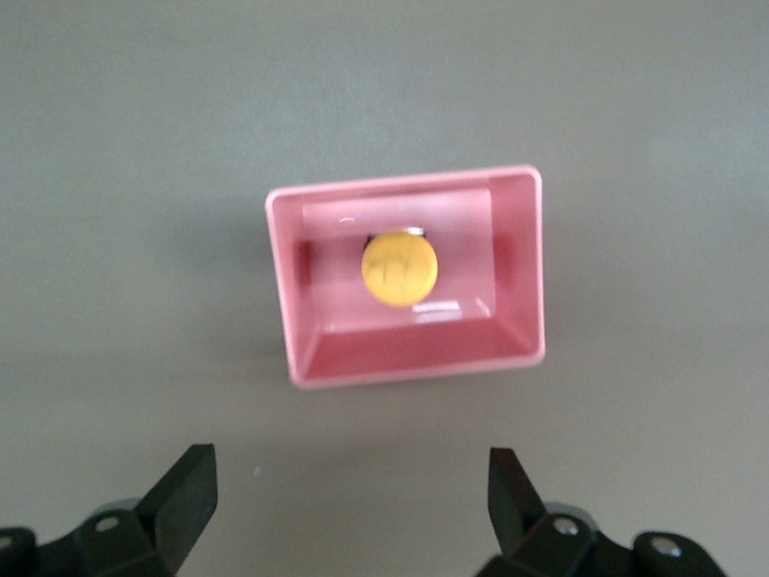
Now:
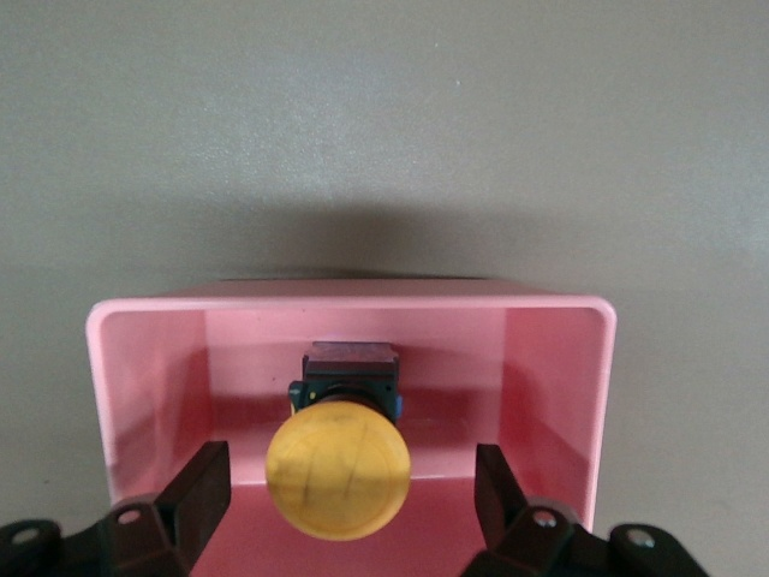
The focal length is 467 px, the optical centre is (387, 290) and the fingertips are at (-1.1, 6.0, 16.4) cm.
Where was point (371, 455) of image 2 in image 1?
[416, 254]
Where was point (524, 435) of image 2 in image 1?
[508, 276]
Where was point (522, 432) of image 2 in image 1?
[507, 275]
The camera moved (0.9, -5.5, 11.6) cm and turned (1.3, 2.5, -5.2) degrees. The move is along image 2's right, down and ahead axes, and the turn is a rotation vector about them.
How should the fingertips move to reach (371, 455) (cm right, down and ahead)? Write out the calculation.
Match in image 1: (416, 254)
Lens distortion: small
With the camera's turn undone = (416, 254) rotated by (-1.3, -2.5, 5.2) degrees = (398, 267)
Disparity in y = 267 − 455 = -188 px
Pixels from centre = 267 − 290 = -23 px
Depth = (focal length × move down − pixels from centre × move ahead) ÷ disparity = (467 × (-5.5) − (-23) × 11.6) ÷ (-188) = (-2568.5 − (-266.8)) ÷ (-188) = -2301.7 ÷ (-188) = 12.2 cm
Right of the camera = (x − centre x) × depth ÷ focal length = (371 − 387) × 12.2 ÷ 467 = -0.4 cm
Down from the camera = (y − centre y) × depth ÷ focal length = (455 − 290) × 12.2 ÷ 467 = 4.3 cm
From the fingertips = (right, down, depth) − fingertips = (-0.4, 4.3, 12.2) − (-1.1, 6.0, 16.4) = (0.7, -1.7, -4.2) cm
If I closed now, would that point be between the fingertips? no
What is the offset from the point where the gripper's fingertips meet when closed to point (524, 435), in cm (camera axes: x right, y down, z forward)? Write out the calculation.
Match in image 1: (508, 276)
Lens distortion: small
With the camera's turn undone = (508, 276) rotated by (-1.3, -2.5, 5.2) degrees = (487, 297)
Disparity in y = 297 − 435 = -138 px
Pixels from centre = 297 − 290 = 7 px
Depth = (focal length × move down − pixels from centre × move ahead) ÷ disparity = (467 × (-5.5) − 7 × 11.6) ÷ (-138) = (-2568.5 − 81.2) ÷ (-138) = -2649.7 ÷ (-138) = 19.2 cm
Right of the camera = (x − centre x) × depth ÷ focal length = (524 − 387) × 19.2 ÷ 467 = 5.6 cm
Down from the camera = (y − centre y) × depth ÷ focal length = (435 − 290) × 19.2 ÷ 467 = 6.0 cm
From the fingertips = (right, down, depth) − fingertips = (5.6, 6.0, 19.2) − (-1.1, 6.0, 16.4) = (6.7, 0.0, 2.8) cm
If I closed now, would that point be between the fingertips? no
